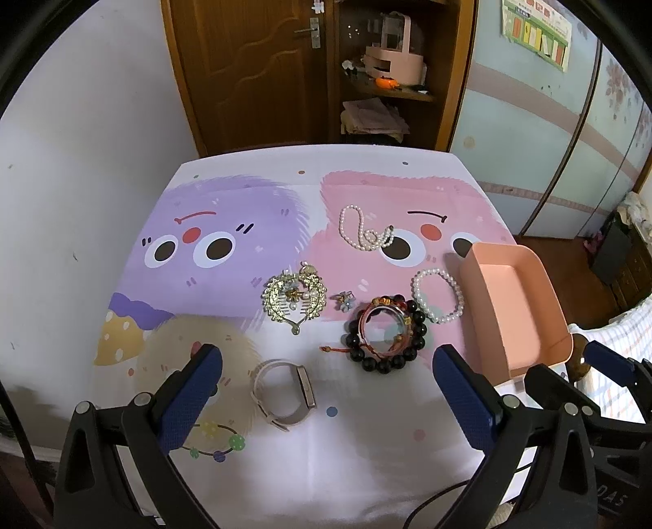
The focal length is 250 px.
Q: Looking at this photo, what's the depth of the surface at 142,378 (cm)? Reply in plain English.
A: It's roughly 22.4 centimeters from the lens.
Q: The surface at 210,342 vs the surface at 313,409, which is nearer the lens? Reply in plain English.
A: Should be the surface at 313,409.
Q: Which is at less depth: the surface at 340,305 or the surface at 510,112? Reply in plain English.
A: The surface at 340,305 is the nearer one.
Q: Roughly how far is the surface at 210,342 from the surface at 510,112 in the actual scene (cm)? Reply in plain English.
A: Roughly 116.8 centimeters.
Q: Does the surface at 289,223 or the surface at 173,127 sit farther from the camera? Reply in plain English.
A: Looks like the surface at 173,127.
